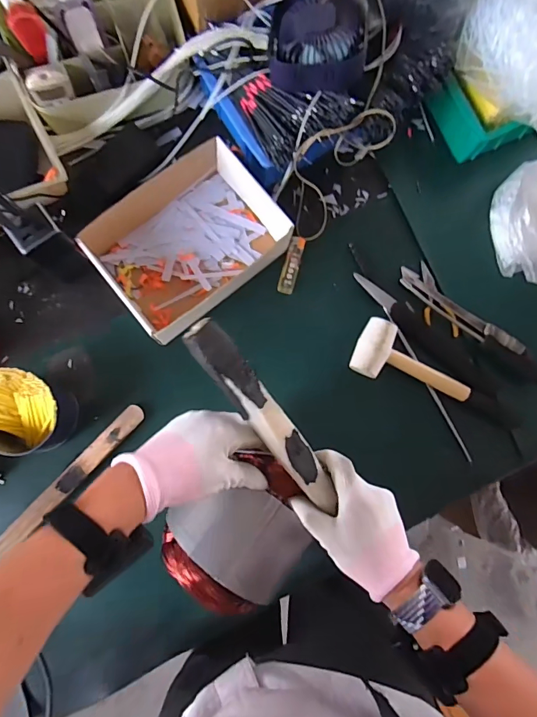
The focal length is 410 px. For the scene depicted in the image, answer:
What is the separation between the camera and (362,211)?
25.34 inches

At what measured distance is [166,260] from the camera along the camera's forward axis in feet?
1.935

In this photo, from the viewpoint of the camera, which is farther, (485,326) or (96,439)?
(485,326)

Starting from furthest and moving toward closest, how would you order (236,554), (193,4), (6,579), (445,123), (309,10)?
(445,123), (193,4), (309,10), (236,554), (6,579)

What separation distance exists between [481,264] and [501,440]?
0.294 meters

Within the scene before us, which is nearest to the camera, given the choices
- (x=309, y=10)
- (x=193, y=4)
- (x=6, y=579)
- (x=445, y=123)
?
(x=6, y=579)

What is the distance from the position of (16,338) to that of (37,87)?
327 millimetres

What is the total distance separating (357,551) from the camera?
0.391 metres

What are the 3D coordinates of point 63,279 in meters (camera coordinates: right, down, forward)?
(-0.302, -0.116, 0.587)

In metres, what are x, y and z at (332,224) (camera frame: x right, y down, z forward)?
(0.098, -0.206, 0.630)

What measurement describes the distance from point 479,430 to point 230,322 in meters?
0.399

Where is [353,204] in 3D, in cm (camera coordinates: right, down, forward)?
(13.2, -24.2, 64.2)

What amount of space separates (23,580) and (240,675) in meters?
0.292

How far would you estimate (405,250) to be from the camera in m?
0.639

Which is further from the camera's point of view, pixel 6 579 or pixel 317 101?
pixel 317 101

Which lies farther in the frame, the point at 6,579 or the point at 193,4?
the point at 193,4

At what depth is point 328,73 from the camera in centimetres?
49.8

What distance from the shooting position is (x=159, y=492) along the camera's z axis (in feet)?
1.144

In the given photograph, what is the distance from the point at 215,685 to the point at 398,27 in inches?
32.51

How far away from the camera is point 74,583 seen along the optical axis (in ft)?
0.998

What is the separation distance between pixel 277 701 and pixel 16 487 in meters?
0.427

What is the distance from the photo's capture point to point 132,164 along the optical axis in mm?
585

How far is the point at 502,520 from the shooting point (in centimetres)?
92.9
